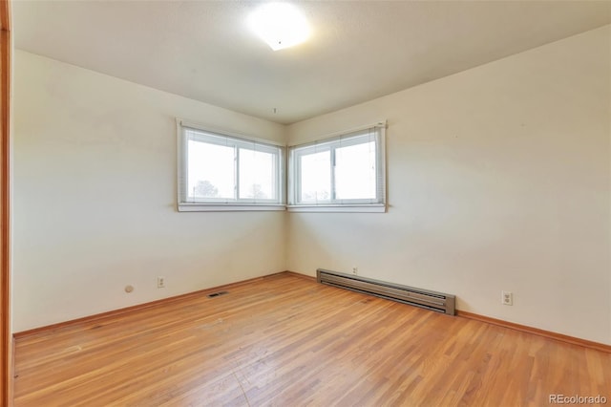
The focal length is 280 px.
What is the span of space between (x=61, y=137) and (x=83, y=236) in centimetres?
95

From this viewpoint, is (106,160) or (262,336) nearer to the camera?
(262,336)

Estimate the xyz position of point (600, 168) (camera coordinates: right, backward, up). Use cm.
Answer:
(230, -216, 27)

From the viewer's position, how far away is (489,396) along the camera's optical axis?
1610 millimetres

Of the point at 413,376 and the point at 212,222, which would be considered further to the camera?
the point at 212,222

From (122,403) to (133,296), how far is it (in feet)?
5.41

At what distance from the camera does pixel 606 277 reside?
2.14 m

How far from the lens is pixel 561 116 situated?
91.2 inches

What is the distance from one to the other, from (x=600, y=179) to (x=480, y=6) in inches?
63.7

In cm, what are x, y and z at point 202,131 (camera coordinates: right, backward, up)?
(-133, -360, 93)

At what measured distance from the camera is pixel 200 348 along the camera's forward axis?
2170 millimetres

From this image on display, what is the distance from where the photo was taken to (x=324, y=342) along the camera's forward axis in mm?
2252

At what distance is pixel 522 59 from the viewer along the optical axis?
8.14 feet

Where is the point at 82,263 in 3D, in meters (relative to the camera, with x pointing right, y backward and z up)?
(-2.15, -2.68, -0.57)

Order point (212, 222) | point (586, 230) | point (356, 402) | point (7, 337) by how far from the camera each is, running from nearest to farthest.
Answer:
point (7, 337) < point (356, 402) < point (586, 230) < point (212, 222)

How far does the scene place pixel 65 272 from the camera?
8.48ft

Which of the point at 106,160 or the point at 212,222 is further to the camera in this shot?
the point at 212,222

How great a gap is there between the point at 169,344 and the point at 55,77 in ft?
8.50

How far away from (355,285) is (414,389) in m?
1.92

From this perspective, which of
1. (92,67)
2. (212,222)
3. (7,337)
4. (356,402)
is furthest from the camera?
(212,222)

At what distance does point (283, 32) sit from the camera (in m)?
2.11

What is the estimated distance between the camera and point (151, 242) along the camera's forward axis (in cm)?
313

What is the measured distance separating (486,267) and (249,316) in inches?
93.4
